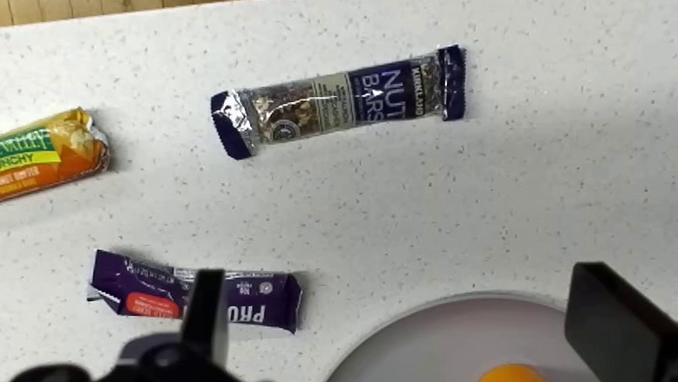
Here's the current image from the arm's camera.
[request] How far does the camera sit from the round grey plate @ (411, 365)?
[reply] 482 mm
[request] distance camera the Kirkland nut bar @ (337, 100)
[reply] 405 mm
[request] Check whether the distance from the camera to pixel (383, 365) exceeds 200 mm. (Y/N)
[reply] Y
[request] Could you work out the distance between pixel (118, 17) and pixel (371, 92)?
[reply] 166 mm
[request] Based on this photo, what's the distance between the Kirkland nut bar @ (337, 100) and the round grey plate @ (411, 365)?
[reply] 211 mm
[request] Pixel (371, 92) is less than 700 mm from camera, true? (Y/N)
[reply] Y
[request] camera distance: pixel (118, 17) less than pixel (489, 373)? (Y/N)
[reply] Y
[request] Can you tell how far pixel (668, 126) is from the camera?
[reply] 453 mm
